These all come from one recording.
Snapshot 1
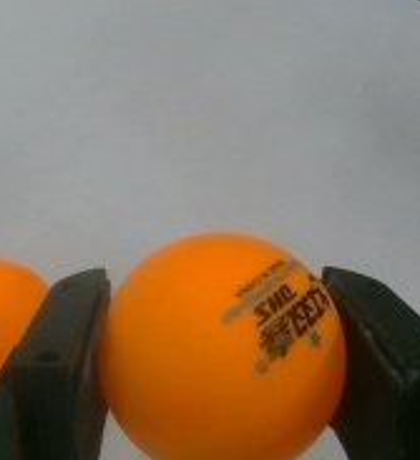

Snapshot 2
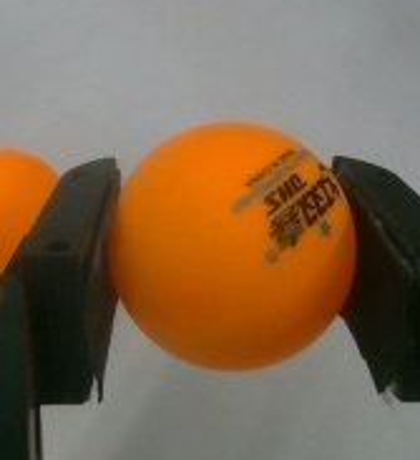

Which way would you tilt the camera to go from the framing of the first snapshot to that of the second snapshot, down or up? down
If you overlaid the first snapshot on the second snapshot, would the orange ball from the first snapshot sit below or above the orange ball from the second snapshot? below
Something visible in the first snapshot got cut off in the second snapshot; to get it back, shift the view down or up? up
